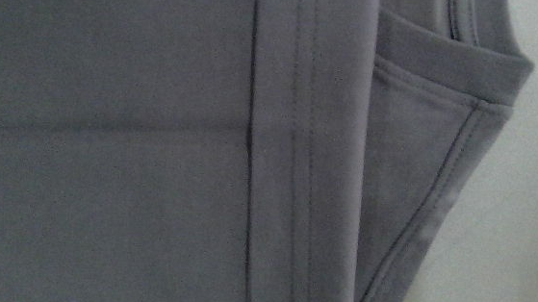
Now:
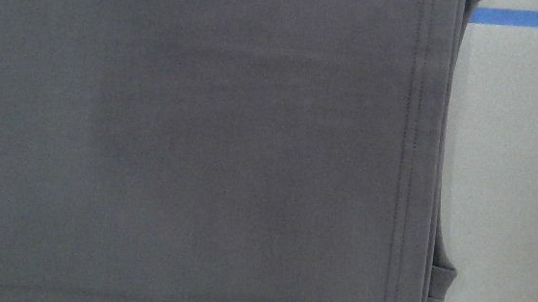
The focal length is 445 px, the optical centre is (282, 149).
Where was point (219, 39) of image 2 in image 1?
out of view
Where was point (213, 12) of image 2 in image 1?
out of view
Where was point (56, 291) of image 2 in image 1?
out of view
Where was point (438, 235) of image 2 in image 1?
[503, 14]
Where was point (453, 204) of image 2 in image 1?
out of view
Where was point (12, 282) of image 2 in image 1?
out of view
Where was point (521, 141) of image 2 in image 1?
out of view
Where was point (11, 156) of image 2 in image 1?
out of view
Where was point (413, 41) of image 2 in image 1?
out of view
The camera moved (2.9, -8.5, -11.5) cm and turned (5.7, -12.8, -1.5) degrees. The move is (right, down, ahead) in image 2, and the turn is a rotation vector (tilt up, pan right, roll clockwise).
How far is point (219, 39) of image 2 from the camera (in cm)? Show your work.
Same point in image 1: out of view, so can't triangulate
Depth ≈ 28.4 cm
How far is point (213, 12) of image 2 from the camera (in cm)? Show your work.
Same point in image 1: out of view, so can't triangulate
Depth ≈ 28.6 cm
